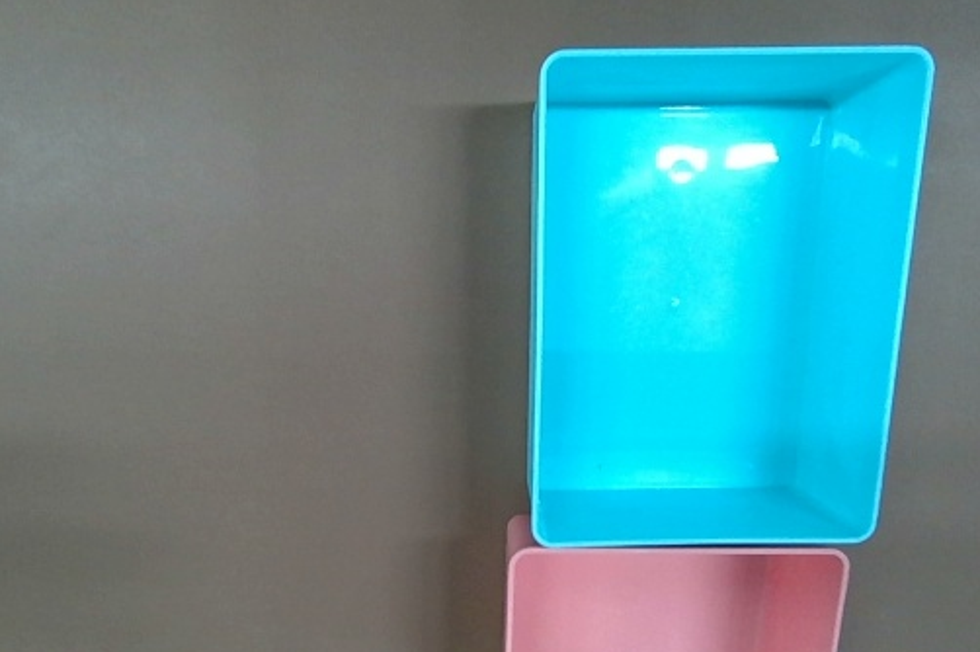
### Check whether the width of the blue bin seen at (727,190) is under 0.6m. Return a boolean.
true

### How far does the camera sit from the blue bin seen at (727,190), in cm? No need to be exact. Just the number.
57

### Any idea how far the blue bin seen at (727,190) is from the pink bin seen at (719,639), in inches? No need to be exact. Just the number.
15

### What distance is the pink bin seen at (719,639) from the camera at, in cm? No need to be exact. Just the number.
65

